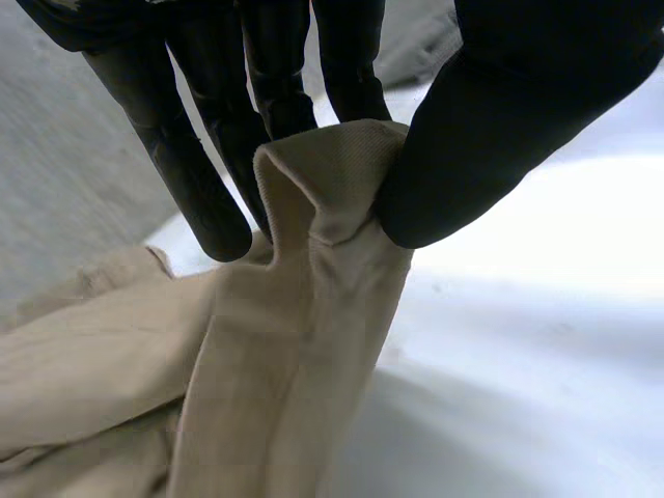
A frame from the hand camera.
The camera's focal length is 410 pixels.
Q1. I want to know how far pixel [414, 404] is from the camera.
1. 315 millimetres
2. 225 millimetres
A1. 2. 225 millimetres

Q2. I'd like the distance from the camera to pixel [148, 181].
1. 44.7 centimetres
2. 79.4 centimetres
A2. 2. 79.4 centimetres

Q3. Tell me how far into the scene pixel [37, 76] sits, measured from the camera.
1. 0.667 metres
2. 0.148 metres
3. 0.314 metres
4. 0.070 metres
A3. 1. 0.667 metres

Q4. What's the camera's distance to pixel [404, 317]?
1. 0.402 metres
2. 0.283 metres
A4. 2. 0.283 metres

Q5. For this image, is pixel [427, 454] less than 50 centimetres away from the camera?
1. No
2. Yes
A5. 2. Yes

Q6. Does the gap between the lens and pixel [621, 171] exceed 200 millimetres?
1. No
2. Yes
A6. 2. Yes

